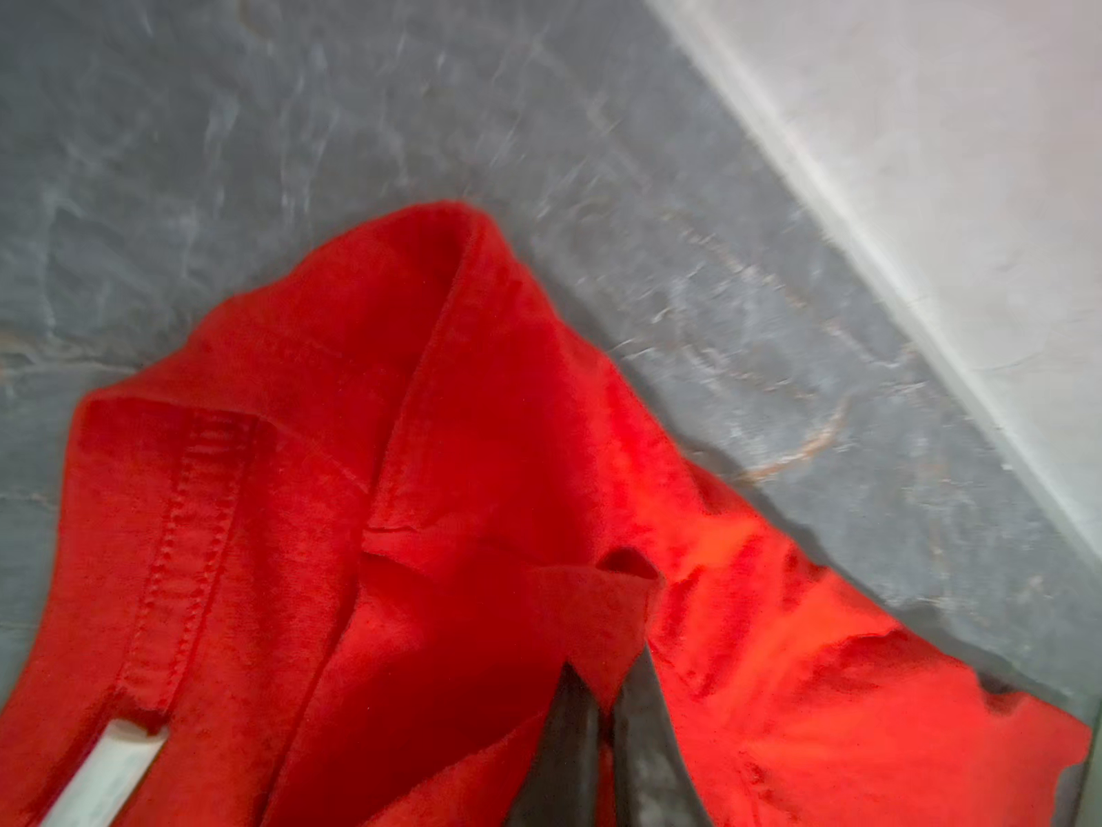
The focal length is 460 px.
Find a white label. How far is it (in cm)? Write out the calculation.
Pixel: (120, 759)
Edges: (83, 763), (129, 795)
Size in pixels = sqrt((129 - 83)**2 + (795 - 763)**2) = 56 px
Actual size ~ 1.1 cm
Distance from the camera = focal length * actual size / size in pixels = 460 * 1.1 / 56 = 9.0 cm
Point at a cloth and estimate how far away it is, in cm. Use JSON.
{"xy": [386, 506], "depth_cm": 11.7}
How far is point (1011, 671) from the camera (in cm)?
33.4
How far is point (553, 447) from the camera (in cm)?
13.5
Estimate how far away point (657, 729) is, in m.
0.069
